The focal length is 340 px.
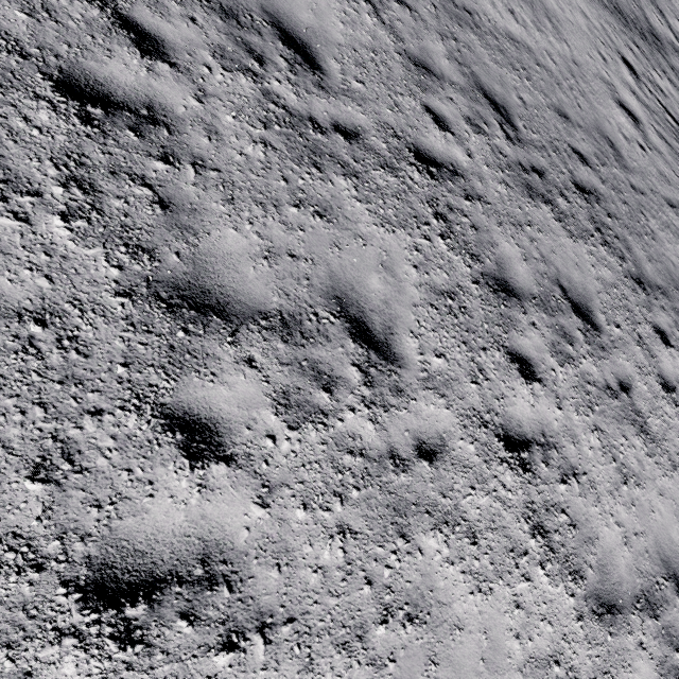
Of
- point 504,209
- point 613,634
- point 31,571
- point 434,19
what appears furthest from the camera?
point 434,19

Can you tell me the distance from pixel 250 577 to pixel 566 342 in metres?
5.16

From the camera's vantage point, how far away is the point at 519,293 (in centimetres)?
502

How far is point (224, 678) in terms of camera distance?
94.6 inches

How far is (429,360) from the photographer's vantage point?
3953mm

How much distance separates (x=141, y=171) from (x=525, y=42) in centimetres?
974

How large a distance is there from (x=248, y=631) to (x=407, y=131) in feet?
20.0

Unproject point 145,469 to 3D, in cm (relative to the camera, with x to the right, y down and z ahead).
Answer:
(-144, 97, 253)

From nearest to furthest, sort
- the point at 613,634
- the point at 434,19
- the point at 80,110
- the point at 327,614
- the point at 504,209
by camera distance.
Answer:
the point at 327,614 < the point at 80,110 < the point at 613,634 < the point at 504,209 < the point at 434,19

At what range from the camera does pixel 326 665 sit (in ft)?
8.82

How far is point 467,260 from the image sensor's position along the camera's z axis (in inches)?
186

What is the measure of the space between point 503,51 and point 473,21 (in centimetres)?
88

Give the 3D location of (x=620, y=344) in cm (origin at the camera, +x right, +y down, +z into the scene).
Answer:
(479, 8, 579)

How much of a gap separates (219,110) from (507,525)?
5586mm

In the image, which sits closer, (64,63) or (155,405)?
(155,405)

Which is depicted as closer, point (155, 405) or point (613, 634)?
point (155, 405)

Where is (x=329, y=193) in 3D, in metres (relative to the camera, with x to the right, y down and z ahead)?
(-0.12, -1.74, 4.04)

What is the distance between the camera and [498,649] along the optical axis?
3.34 m

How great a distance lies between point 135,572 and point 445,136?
6524 mm

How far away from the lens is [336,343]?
3.52m

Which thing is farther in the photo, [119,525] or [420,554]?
[420,554]

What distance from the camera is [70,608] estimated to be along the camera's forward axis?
85.4 inches

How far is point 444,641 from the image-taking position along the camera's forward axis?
314 centimetres
